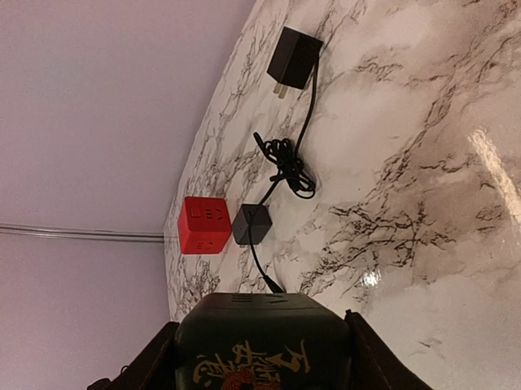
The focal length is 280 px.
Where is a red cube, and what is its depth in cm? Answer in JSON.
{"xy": [203, 223], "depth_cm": 35.8}
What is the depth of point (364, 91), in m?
0.171
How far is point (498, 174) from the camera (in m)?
0.092
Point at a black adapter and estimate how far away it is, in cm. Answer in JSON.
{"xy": [297, 50], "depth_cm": 21.0}
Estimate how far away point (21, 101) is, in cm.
40.6
